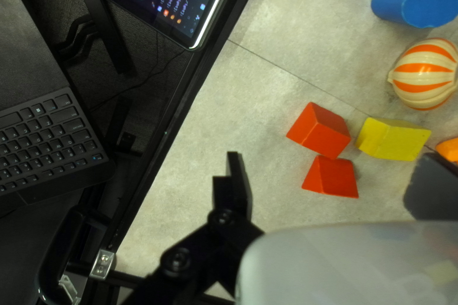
Which vertical direction in the frame gets the keyboard at (27,146) over to the striped ball? Return JSON.
Answer: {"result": "up"}
To reach the red block at (319,130), which way would the yellow block at (391,139) need to slide across the image, right or left? Return JSON.
Answer: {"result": "left"}
is the keyboard at (27,146) left or right of the yellow block at (391,139) in this picture? Return JSON.
Answer: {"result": "left"}
In the camera view, which way is the striped ball from the keyboard at (27,146): left or right? Return JSON.
Answer: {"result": "right"}
Which way does the striped ball need to move relative to the camera to reach the keyboard at (27,146), farther or closer? Return JSON.
Answer: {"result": "farther"}
